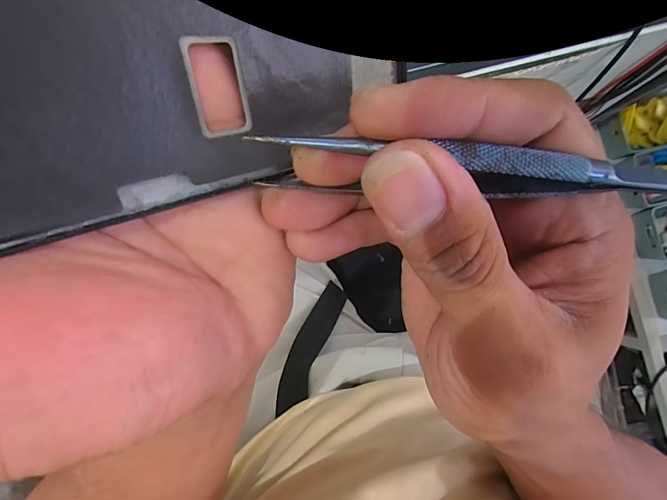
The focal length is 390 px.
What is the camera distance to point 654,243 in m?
0.63

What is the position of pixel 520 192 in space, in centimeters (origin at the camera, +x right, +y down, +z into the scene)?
(4.8, -1.5, 9.3)

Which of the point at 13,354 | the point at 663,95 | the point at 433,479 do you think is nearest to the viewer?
the point at 13,354

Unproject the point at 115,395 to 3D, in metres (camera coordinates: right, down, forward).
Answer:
(-0.039, 0.027, 0.076)

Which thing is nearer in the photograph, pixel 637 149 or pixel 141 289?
pixel 141 289

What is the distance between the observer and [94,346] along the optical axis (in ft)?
0.24

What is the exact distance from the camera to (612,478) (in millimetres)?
170

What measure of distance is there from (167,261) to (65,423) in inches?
1.45

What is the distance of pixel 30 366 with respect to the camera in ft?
0.22

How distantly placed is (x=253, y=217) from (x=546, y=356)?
82mm

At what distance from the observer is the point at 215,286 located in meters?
0.10

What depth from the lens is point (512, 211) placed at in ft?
0.34

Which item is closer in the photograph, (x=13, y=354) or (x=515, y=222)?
(x=13, y=354)

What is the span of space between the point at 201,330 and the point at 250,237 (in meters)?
0.03

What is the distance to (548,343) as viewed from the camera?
0.296ft

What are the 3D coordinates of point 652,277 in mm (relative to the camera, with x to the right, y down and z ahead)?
(605, 53, 666)

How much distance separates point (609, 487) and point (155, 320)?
212 mm

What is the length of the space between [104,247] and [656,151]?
2.737 ft

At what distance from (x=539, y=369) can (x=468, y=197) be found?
0.149 ft

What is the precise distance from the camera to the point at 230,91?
93mm

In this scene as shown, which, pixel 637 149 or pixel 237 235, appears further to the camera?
pixel 637 149

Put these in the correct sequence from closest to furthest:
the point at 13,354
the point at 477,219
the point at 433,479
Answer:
the point at 13,354, the point at 477,219, the point at 433,479

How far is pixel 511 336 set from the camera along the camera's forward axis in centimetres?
8.8
